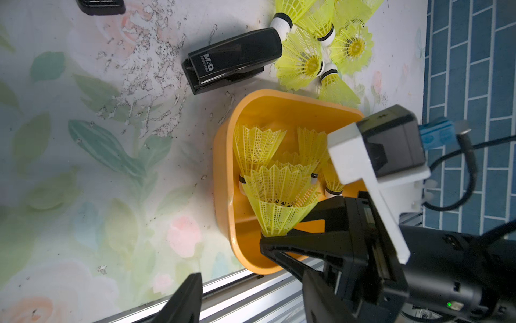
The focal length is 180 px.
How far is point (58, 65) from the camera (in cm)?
13.9
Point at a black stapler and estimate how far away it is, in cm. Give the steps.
Pixel: (233, 59)
Edges: (186, 76), (281, 43)
Apparent size = √((281 − 186)² + (76 − 43)²) = 101 px
Actual size ≈ 10.6 cm
Depth = focal length × actual size ÷ apparent size = 180 × 10.6 ÷ 101 = 18.9 cm
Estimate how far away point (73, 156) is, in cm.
14.6
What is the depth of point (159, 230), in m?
0.18
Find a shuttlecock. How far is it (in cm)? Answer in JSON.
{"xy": [300, 64], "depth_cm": 24.0}
